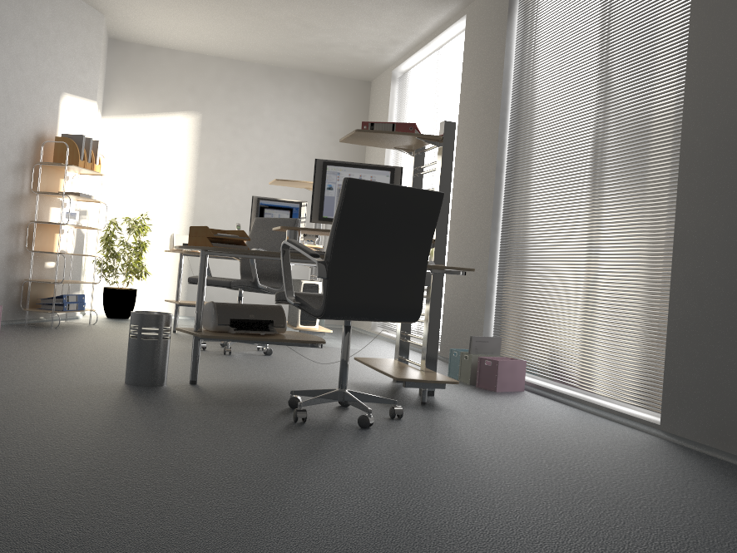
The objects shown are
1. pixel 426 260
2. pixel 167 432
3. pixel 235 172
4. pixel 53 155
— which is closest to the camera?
pixel 167 432

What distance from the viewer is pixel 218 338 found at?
13.0 ft

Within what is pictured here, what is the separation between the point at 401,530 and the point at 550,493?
26.7 inches

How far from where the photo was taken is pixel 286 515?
1973mm

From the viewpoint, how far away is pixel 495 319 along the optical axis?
542cm

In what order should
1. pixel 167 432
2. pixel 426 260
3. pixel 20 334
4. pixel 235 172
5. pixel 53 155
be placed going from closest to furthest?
pixel 167 432 < pixel 426 260 < pixel 20 334 < pixel 53 155 < pixel 235 172

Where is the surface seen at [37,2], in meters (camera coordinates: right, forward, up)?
(-2.80, 6.25, 2.33)

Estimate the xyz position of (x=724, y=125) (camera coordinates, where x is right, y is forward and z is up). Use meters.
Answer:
(1.59, 3.25, 0.67)

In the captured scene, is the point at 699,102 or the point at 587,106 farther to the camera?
the point at 587,106

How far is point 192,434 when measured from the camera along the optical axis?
2813mm

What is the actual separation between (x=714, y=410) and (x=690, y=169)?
3.66ft

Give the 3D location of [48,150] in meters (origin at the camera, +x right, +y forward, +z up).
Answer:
(-2.84, 6.58, 1.12)

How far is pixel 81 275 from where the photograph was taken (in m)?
7.36

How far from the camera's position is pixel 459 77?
643 centimetres

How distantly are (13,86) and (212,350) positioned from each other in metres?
2.78

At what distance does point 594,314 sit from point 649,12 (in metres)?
1.69

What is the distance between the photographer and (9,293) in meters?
6.24

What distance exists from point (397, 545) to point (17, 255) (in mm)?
5475

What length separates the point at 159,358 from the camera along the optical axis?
3.80 m

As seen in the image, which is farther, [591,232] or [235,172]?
[235,172]

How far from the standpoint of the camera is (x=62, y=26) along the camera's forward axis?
662 centimetres

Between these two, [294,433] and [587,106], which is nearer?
[294,433]

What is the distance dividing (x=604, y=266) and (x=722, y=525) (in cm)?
215
